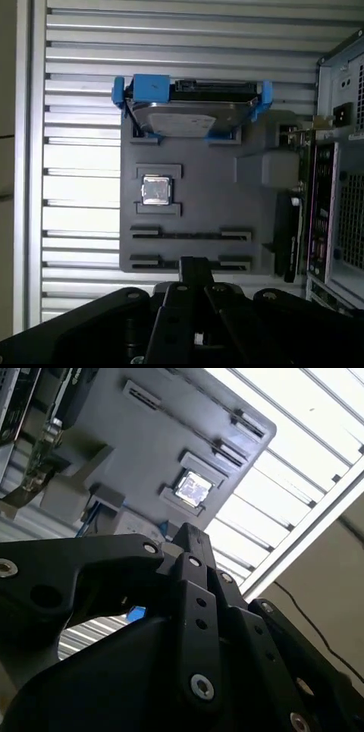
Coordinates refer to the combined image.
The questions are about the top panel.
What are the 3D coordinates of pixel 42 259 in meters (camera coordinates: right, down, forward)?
(-0.179, 0.099, 0.374)

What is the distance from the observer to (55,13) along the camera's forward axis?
1.199ft

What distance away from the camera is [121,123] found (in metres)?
0.371

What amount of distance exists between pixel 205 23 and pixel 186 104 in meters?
0.203

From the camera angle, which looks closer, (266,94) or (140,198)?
(266,94)

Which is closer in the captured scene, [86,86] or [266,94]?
[266,94]

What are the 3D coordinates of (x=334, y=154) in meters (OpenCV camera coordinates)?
(0.164, -0.030, 0.325)

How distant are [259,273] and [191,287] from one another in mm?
292

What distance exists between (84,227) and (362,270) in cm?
30.5

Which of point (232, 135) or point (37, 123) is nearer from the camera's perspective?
point (232, 135)

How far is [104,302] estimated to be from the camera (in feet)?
0.334

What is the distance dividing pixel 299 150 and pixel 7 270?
1.231 meters

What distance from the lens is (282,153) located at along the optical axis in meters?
0.237

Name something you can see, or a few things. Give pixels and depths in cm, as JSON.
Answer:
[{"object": "tray", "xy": [232, 205], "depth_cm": 37.2}]

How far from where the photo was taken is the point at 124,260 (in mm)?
369

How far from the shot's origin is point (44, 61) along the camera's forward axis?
36.5 cm

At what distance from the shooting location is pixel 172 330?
3.18 inches

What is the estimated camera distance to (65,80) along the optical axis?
0.369 m
